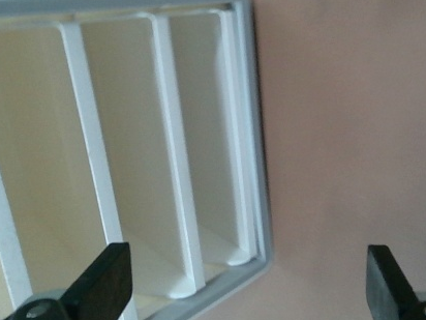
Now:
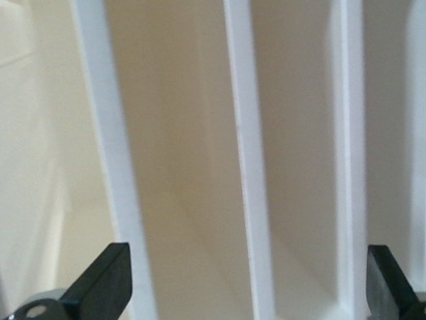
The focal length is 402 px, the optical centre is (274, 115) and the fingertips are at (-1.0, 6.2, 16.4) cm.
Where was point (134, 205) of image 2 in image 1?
[10, 221]
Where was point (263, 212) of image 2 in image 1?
[113, 213]
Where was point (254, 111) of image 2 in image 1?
[99, 140]
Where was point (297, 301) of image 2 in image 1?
[152, 279]
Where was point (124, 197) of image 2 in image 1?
[0, 216]
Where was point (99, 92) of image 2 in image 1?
out of view
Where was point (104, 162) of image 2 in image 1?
out of view
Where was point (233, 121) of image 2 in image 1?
[84, 149]
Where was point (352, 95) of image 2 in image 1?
[172, 121]
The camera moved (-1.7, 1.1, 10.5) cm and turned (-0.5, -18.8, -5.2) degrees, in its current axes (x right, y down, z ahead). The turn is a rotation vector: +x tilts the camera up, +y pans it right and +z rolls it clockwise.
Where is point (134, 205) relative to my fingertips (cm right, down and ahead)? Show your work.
Match in image 1: (10, 221)
Lens distortion: small, but the point shifts too little to triangulate reliably
Estimated depth: about 18.1 cm
Right of the camera = (x - centre x) * depth / focal length = (134 - 274) * 18.1 / 402 = -6.3 cm
Down from the camera = (y - centre y) * depth / focal length = (205 - 115) * 18.1 / 402 = 4.1 cm
Offset = (right, down, depth) - fingertips = (-6.3, 4.1, 18.1) - (-1.0, 6.2, 16.4) = (-5.3, -2.1, 1.7) cm
Between the fingers? no
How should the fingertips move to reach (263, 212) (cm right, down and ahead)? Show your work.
Match in image 1: (113, 213)
Lens distortion: small
With the camera's turn undone = (113, 213) rotated by (0.5, 18.8, 5.2) degrees = (245, 194)
Parallax in x = 245 - 263 = -18 px
Pixels from centre = 245 - 274 = -29 px
Depth = (focal length * move right - pixels from centre * move ahead) / parallax = (402 * (-1.7) - (-29) * 10.5) / (-18) = (-683.4 - (-304.5)) / (-18) = -378.9 / (-18) = 21.0 cm
Right of the camera = (x - centre x) * depth / focal length = (263 - 274) * 21.0 / 402 = -0.6 cm
Down from the camera = (y - centre y) * depth / focal length = (212 - 115) * 21.0 / 402 = 5.1 cm
Offset = (right, down, depth) - fingertips = (-0.6, 5.1, 21.0) - (-1.0, 6.2, 16.4) = (0.4, -1.1, 4.6) cm
Between the fingers? no
